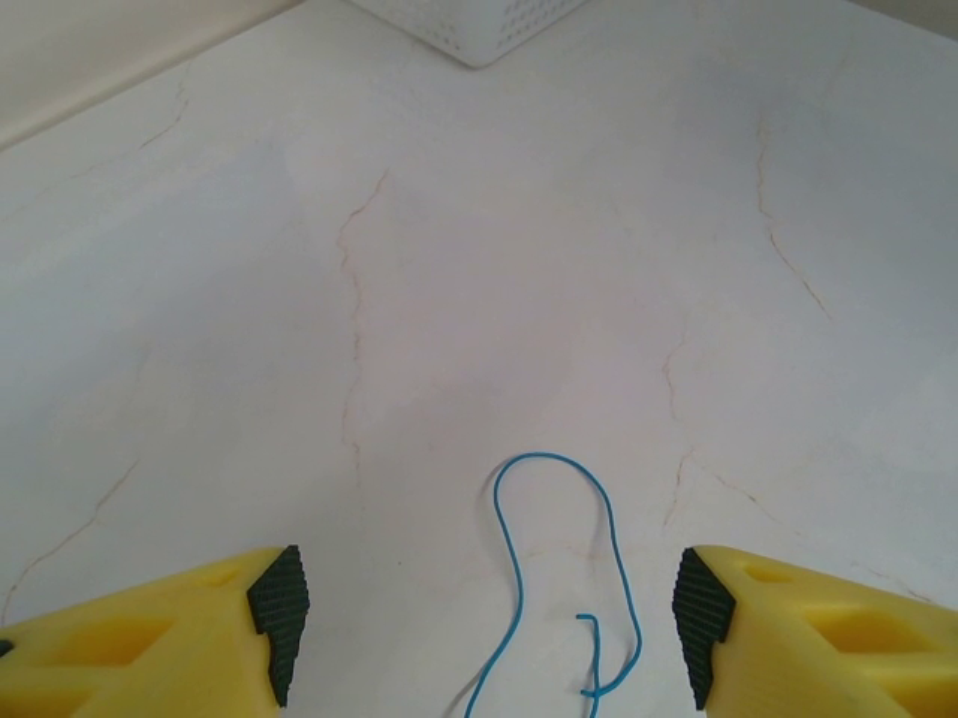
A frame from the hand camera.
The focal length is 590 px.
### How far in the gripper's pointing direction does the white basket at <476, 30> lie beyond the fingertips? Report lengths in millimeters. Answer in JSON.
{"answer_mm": 398}

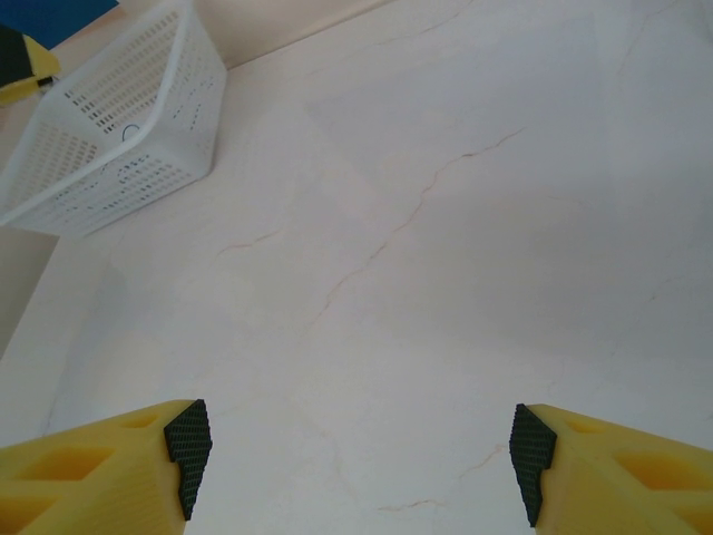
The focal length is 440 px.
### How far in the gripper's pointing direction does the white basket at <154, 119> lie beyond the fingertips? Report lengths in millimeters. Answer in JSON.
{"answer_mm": 368}

